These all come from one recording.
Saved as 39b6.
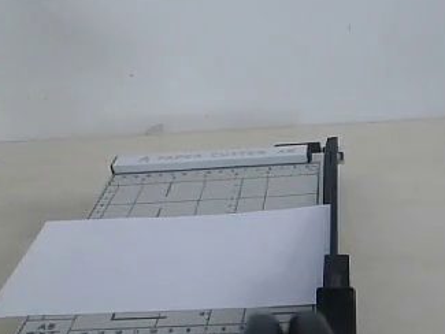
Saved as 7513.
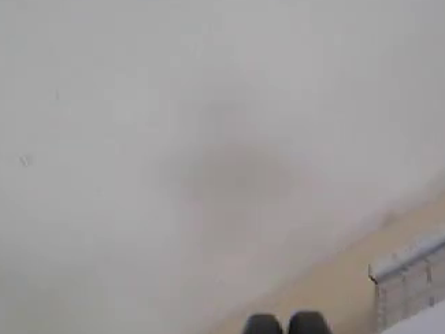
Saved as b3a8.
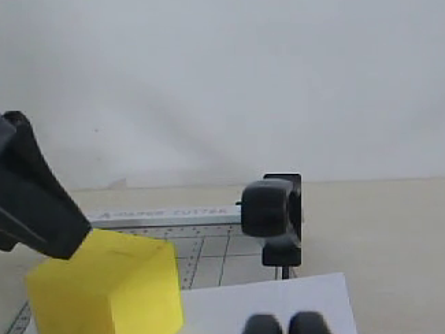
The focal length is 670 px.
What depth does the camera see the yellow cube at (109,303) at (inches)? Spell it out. fourteen inches
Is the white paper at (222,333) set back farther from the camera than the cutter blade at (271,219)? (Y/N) Y
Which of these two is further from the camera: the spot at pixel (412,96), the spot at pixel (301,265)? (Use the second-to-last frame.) the spot at pixel (301,265)
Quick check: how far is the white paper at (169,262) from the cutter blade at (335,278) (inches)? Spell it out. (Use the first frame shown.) five inches
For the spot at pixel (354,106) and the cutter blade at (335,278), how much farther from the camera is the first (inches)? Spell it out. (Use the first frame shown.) twelve inches
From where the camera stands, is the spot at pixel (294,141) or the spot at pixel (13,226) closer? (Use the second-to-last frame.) the spot at pixel (294,141)
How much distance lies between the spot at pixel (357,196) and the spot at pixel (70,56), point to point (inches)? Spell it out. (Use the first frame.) thirteen inches
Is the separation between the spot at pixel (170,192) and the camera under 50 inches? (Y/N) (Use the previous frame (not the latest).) Y
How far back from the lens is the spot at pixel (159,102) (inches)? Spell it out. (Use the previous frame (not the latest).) twenty-eight inches
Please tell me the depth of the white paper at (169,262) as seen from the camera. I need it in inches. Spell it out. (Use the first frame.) seventeen inches
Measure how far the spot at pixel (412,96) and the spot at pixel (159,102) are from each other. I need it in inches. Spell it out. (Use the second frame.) ten inches
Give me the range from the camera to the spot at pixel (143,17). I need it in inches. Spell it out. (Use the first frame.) twenty-six inches
